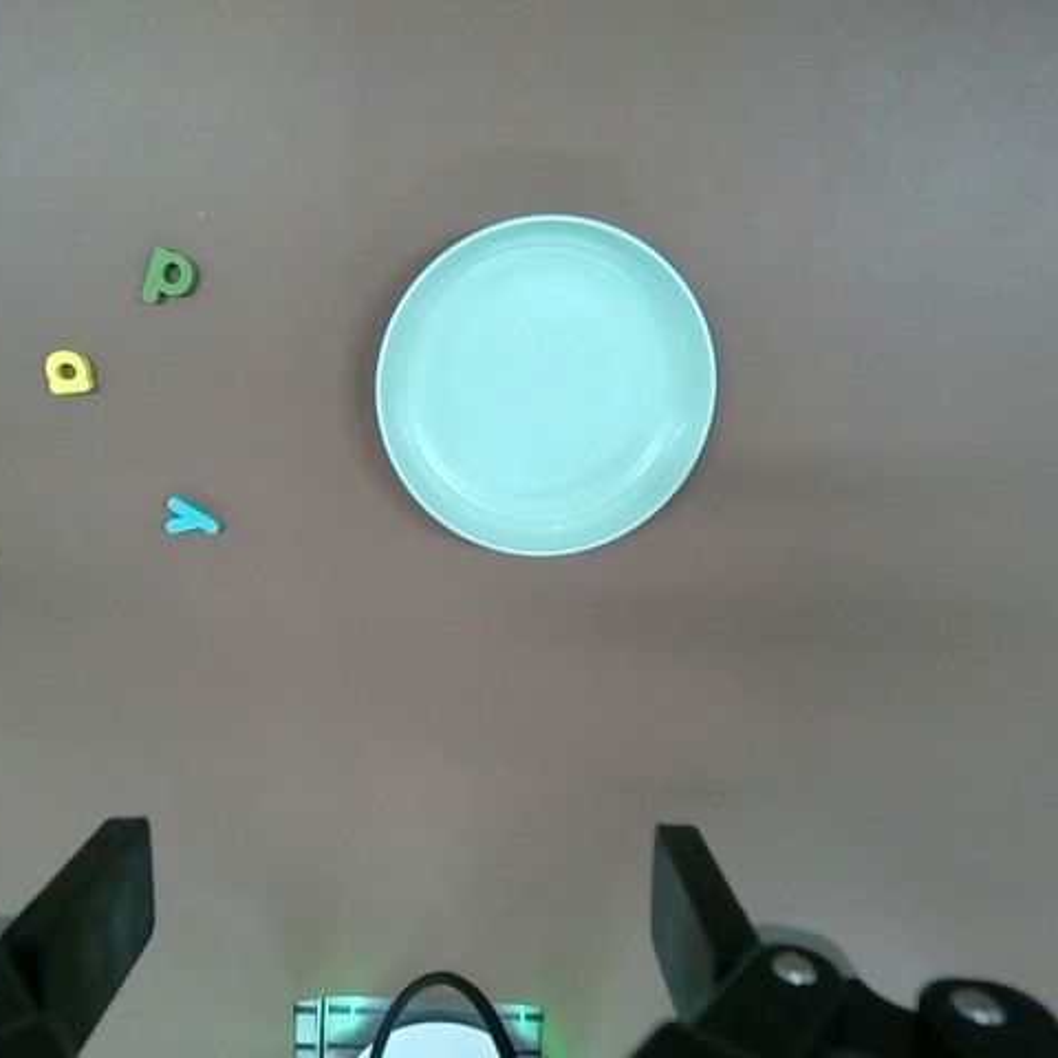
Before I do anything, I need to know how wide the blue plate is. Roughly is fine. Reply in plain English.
I'd say 20 centimeters.
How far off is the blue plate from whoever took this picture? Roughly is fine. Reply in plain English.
That's 51 centimeters.
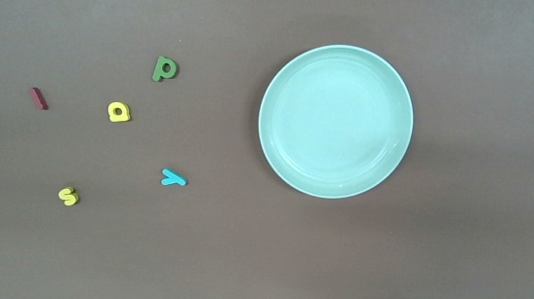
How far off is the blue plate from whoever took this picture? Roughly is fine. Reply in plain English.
That's 50 centimeters.
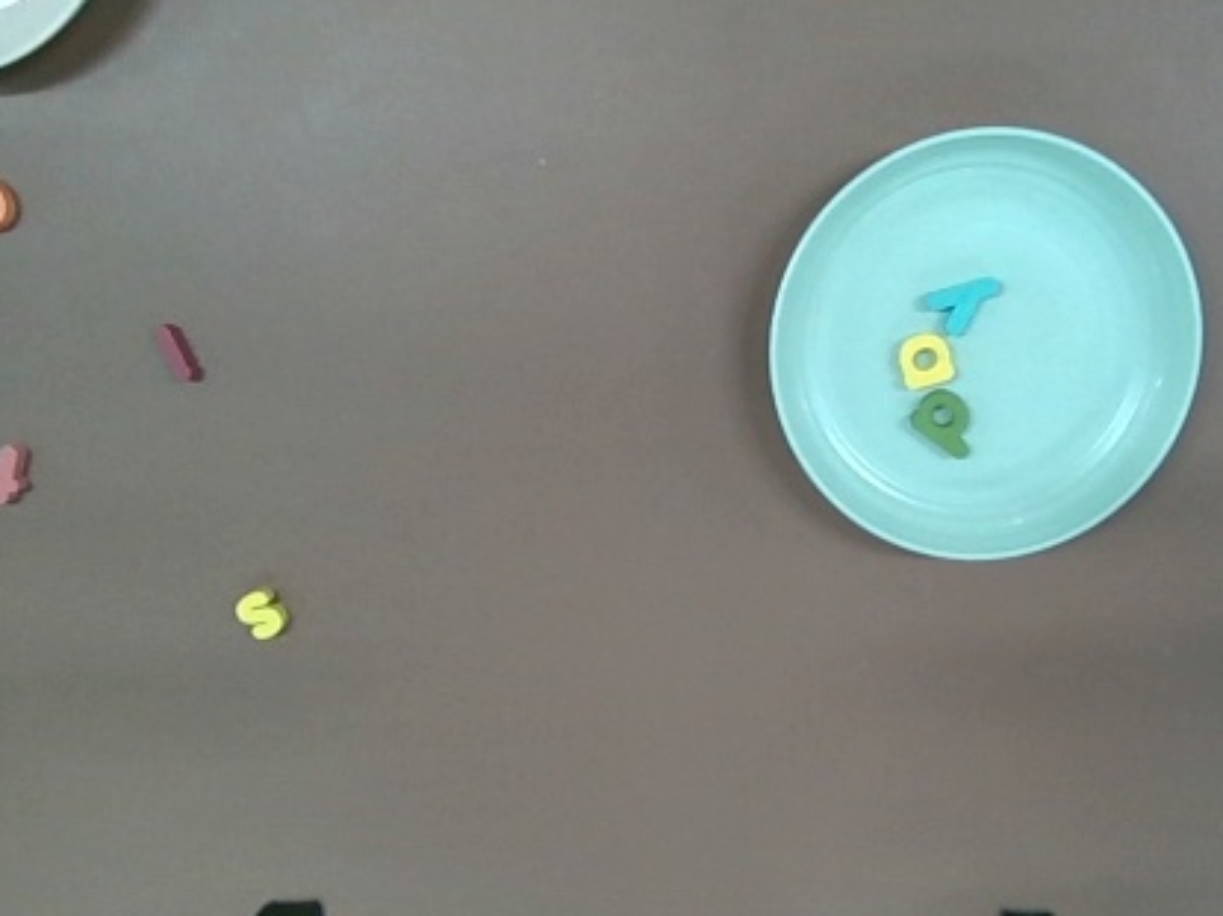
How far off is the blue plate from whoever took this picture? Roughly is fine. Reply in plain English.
That's 56 centimeters.
